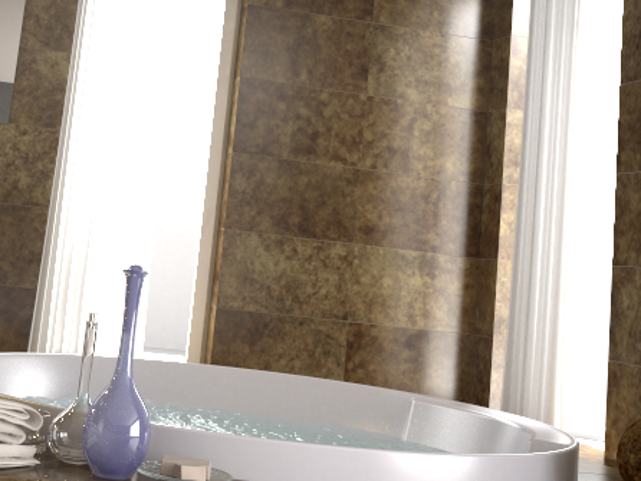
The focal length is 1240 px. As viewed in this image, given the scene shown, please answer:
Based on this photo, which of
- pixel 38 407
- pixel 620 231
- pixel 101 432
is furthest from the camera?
pixel 620 231

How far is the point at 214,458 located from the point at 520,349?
311cm

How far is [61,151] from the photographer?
5.55 meters

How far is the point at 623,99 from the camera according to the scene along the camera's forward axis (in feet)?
16.6

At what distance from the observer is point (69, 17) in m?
5.59

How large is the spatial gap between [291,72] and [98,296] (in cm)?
138

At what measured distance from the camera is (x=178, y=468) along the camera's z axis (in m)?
2.53

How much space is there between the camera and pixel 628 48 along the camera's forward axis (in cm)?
503

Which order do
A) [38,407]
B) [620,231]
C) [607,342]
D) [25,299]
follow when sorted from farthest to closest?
[607,342], [25,299], [620,231], [38,407]

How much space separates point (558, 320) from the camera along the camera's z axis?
535 centimetres

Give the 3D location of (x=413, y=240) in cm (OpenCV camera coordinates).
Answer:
(44, -1, 611)

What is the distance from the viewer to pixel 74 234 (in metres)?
5.56

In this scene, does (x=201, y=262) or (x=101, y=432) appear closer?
(x=101, y=432)

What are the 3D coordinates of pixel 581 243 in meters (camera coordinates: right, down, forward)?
(1.20, -0.01, 5.99)

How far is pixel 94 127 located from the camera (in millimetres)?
5588

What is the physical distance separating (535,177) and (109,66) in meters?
1.96

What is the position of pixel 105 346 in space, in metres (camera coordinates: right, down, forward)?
(-0.95, 0.46, 5.62)

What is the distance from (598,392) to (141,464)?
370cm

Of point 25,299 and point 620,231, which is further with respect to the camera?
point 25,299

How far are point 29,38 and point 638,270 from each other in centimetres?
278

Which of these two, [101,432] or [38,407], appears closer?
[101,432]

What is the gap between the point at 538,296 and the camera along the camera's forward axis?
18.2 feet

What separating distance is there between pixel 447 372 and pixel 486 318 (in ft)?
1.05
